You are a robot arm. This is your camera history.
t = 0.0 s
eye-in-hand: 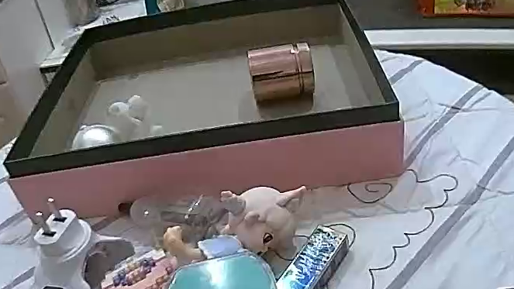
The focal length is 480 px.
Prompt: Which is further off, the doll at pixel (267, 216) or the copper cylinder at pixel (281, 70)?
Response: the copper cylinder

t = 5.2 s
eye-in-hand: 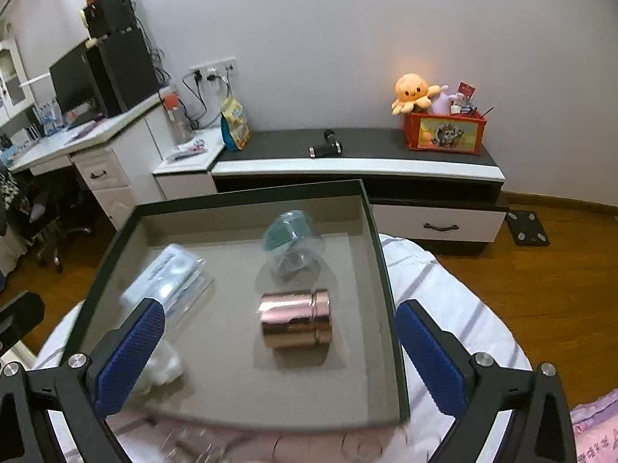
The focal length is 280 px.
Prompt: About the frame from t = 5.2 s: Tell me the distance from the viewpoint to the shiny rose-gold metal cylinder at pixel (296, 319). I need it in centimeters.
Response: about 18.9 cm

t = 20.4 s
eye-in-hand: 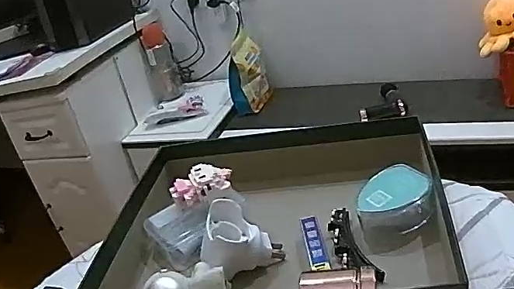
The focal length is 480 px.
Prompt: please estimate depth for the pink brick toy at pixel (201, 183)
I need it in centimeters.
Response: about 41.8 cm

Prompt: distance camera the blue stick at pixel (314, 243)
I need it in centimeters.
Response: about 37.6 cm

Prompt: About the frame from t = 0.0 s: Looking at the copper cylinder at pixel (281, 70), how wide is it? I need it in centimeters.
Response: about 5.0 cm

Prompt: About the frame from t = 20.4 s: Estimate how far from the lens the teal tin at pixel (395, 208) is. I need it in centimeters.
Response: about 37.5 cm

